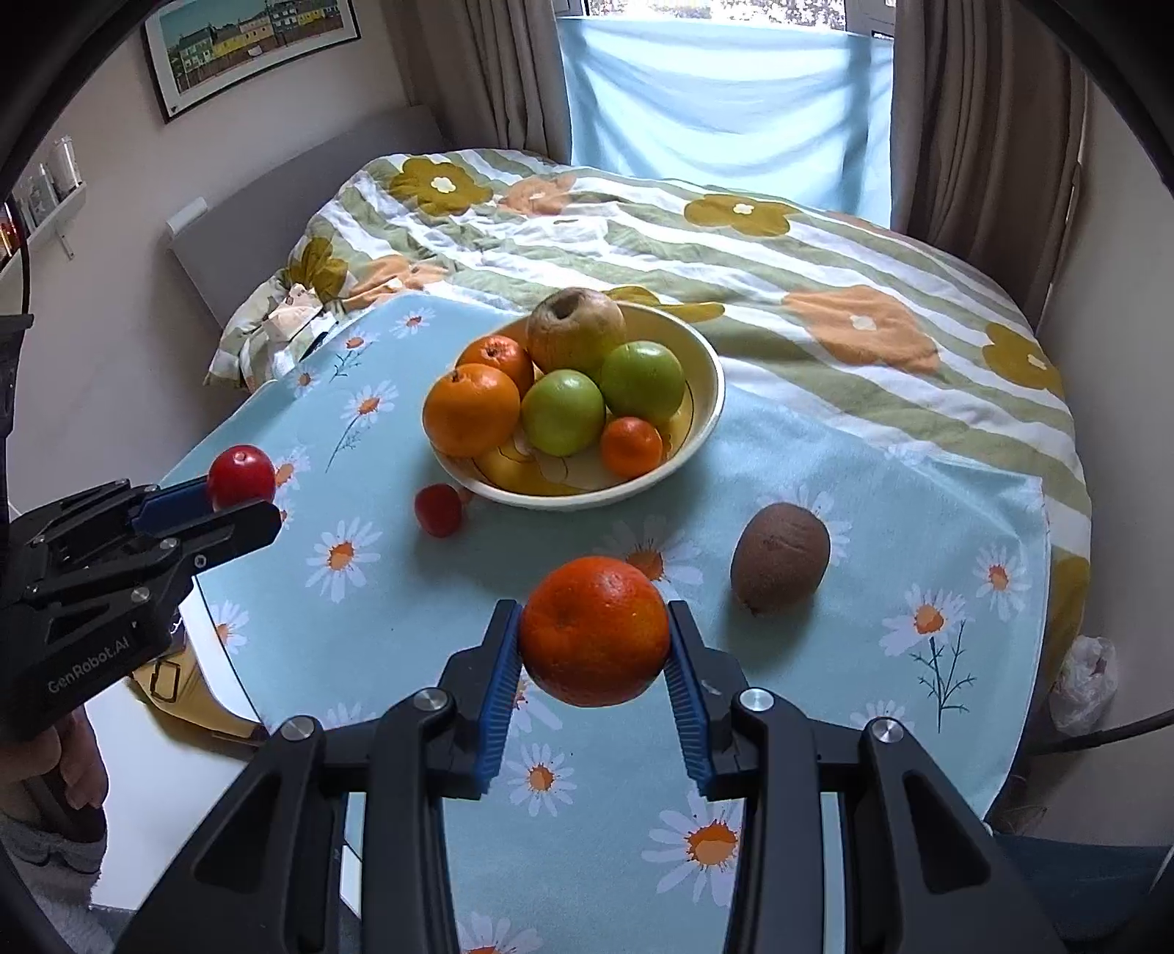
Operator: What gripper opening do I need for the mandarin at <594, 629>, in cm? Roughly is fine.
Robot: 4 centimeters
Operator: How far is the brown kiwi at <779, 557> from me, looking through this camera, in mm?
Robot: 203 millimeters
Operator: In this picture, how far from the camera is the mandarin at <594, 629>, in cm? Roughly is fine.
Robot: 10 centimeters
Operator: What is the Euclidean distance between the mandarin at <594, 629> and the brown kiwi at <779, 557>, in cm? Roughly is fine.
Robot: 14 centimeters
